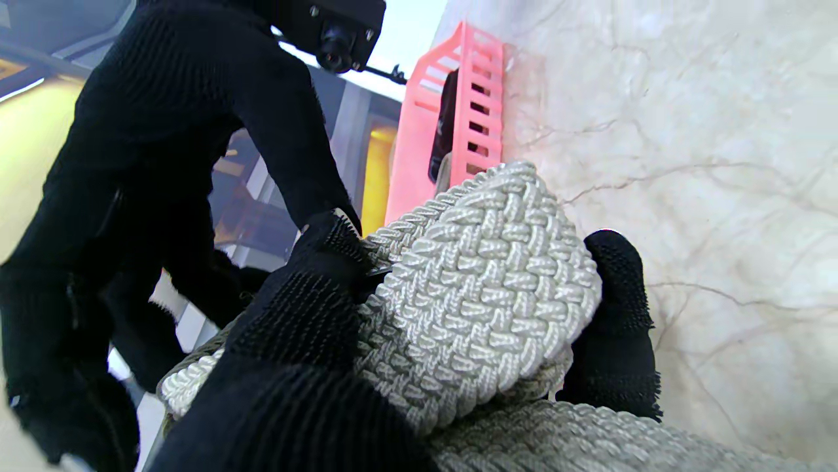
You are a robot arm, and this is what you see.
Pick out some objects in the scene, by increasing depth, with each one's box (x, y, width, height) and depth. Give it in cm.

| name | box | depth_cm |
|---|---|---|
| black object | [276, 0, 110, 73] | 17.6 |
| pink plastic basket | [385, 22, 118, 202] | 37.7 |
| black object | [428, 69, 60, 115] | 40.6 |

